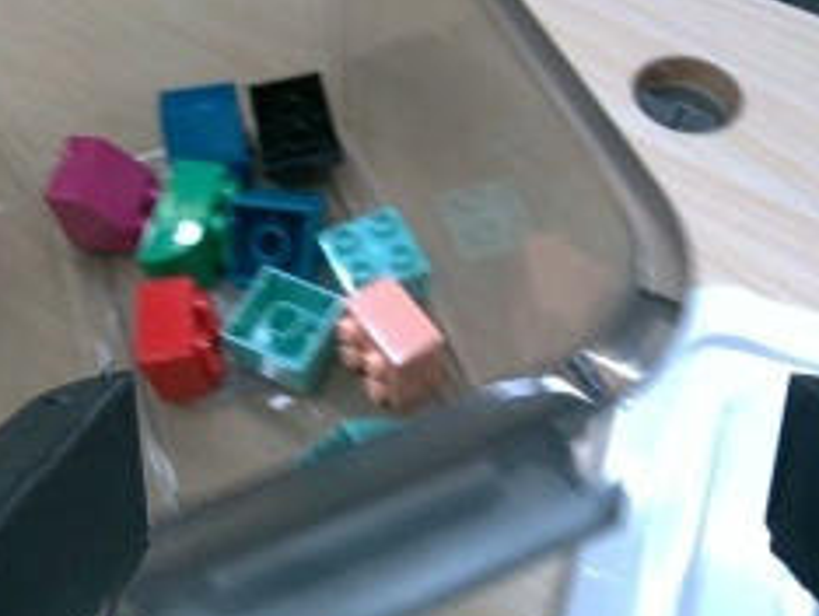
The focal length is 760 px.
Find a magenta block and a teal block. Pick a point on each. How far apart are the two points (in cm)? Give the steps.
Magenta block: at (103, 190), depth ≈ 28.7 cm
Teal block: at (288, 313), depth ≈ 27.3 cm
Offset in the image plane ≈ 8.6 cm
Depth offset = 28.7 - 27.3 = 1.4 cm
Total distance = √(offset in the image plane² + depth offset²) = √(8.6² + 1.4²) = 8.7 cm
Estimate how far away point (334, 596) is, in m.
0.14
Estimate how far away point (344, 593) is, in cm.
13.9
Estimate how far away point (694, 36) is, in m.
0.37
